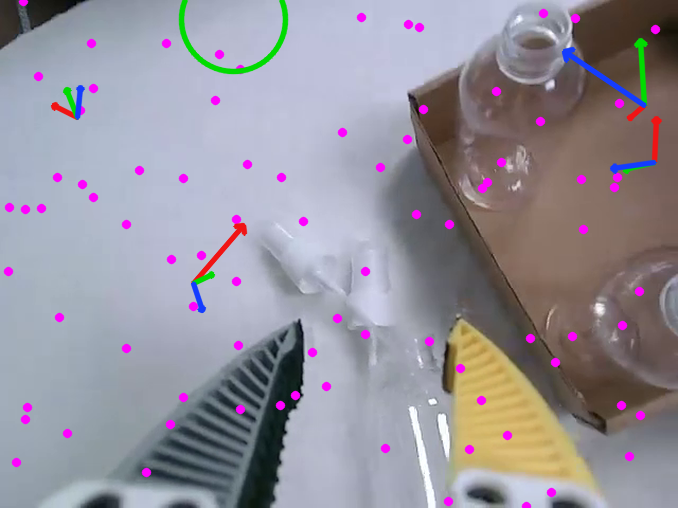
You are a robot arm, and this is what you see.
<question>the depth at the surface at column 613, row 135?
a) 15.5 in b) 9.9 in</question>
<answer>b) 9.9 in</answer>
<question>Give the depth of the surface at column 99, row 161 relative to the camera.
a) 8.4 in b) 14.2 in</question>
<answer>b) 14.2 in</answer>
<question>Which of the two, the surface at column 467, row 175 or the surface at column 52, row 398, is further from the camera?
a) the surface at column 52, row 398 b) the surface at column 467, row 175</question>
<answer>a) the surface at column 52, row 398</answer>
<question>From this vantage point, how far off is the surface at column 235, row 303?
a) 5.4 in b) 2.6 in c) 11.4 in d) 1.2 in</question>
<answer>c) 11.4 in</answer>
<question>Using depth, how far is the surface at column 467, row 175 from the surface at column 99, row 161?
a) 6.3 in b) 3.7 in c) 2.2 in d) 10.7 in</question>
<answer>d) 10.7 in</answer>
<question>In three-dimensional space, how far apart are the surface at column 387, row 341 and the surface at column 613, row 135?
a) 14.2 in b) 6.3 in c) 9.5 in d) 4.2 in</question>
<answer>b) 6.3 in</answer>
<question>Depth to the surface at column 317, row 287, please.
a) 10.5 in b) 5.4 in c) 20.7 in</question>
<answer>a) 10.5 in</answer>
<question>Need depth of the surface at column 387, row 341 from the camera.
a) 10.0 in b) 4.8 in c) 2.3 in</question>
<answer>a) 10.0 in</answer>
